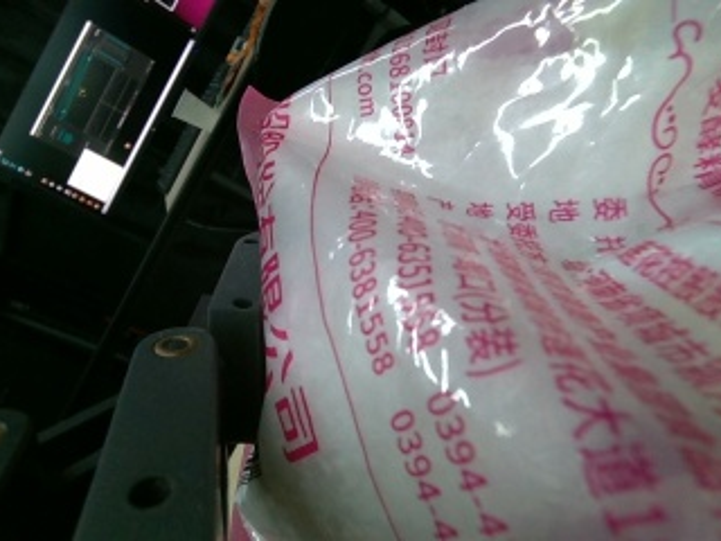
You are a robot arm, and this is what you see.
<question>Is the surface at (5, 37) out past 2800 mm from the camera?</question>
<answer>no</answer>
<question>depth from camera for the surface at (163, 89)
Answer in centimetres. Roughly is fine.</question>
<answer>approximately 134 cm</answer>
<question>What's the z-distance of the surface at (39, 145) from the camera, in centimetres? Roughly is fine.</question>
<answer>approximately 129 cm</answer>
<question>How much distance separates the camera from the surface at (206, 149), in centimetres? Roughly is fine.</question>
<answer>approximately 108 cm</answer>
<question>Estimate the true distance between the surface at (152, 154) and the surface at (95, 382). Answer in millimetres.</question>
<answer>approximately 676 mm</answer>
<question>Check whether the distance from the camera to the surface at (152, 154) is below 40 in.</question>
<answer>no</answer>
